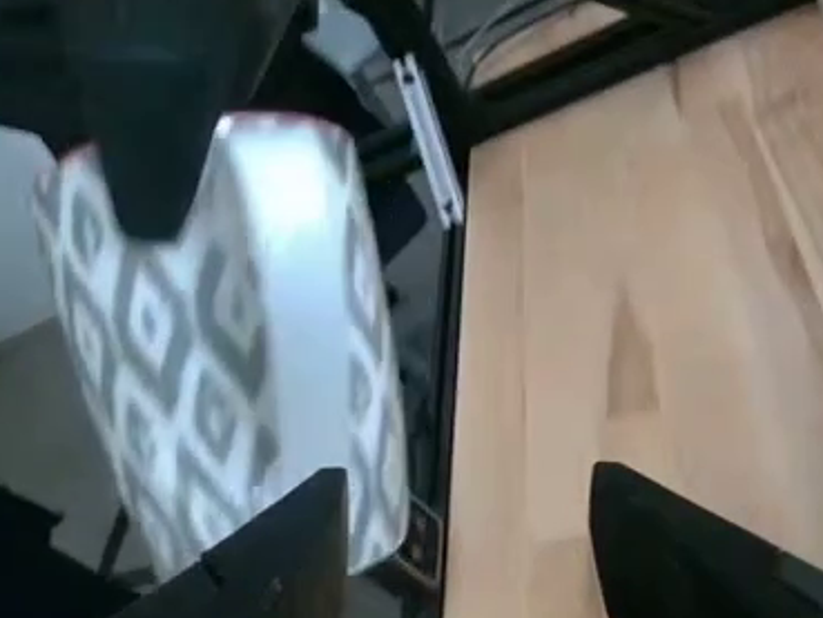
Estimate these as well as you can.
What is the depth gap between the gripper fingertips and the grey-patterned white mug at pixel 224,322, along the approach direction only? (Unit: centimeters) 4.6 cm
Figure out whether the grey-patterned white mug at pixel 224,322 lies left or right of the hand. Left
